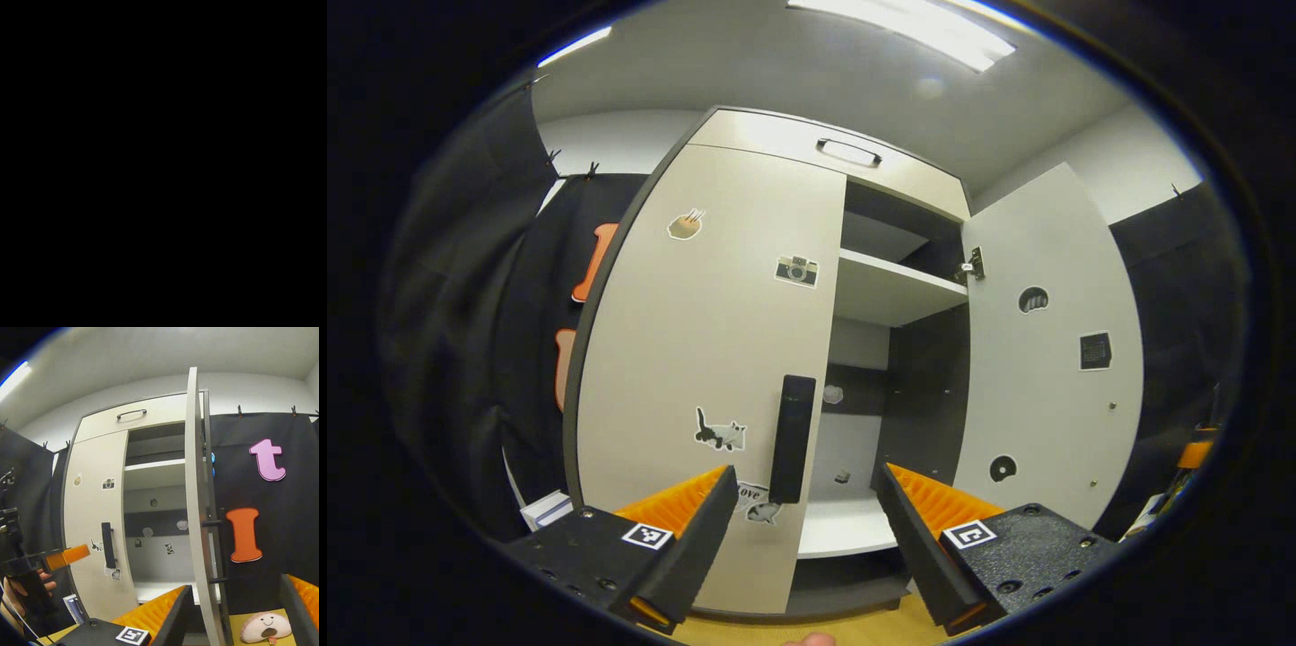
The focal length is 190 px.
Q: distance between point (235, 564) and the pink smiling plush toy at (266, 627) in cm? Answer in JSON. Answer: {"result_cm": 44.2}
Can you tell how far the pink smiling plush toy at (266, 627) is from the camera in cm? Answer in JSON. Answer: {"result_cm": 46.2}
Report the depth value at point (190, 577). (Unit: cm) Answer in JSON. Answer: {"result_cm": 73.1}
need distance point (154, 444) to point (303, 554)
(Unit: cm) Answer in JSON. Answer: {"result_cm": 98.6}
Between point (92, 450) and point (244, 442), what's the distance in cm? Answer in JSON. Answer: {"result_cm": 86.0}
